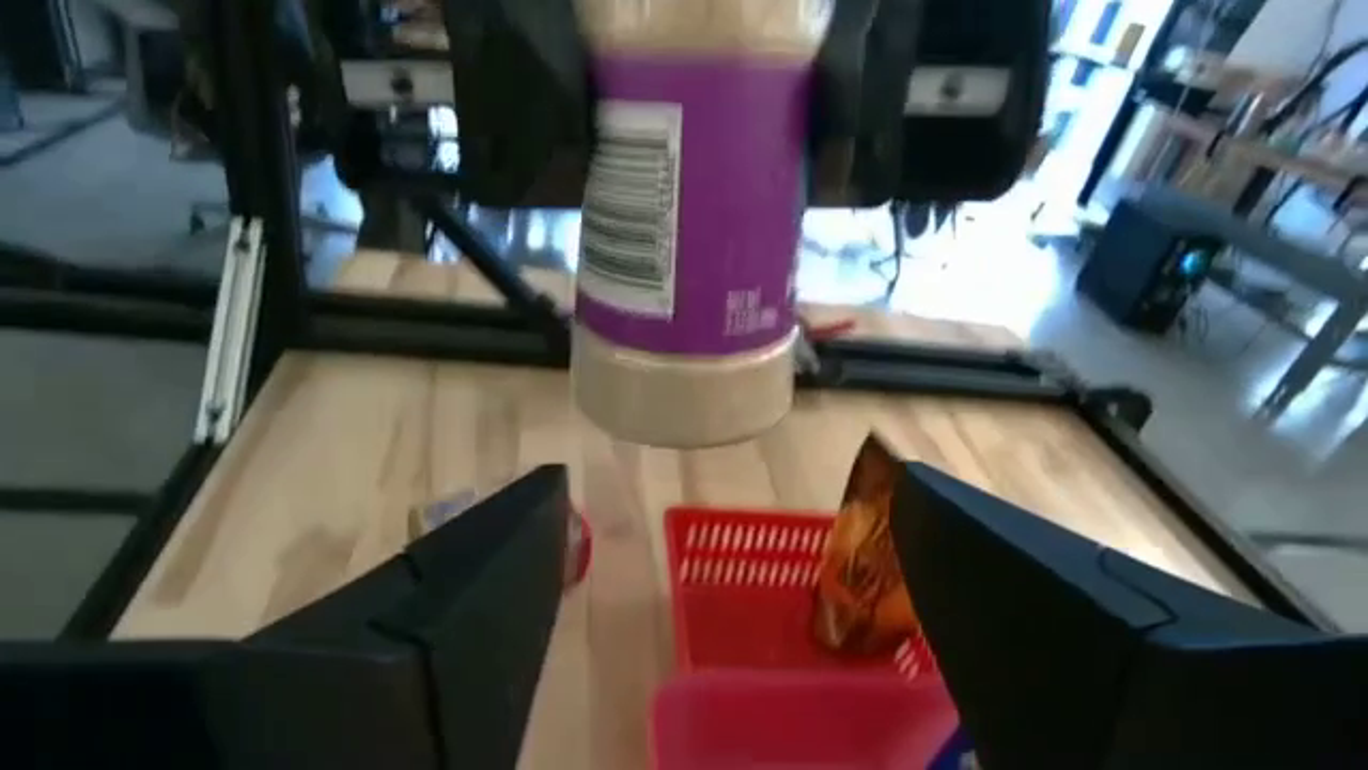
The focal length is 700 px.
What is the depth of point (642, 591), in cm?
41.6
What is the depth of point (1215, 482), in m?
2.165
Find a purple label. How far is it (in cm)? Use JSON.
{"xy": [695, 178], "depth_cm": 10.6}
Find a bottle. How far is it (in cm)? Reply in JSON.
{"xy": [687, 324], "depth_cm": 11.5}
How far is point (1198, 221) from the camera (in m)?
2.973
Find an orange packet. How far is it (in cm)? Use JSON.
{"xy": [862, 608], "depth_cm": 38.3}
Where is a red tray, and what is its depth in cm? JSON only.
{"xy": [742, 552], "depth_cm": 41.6}
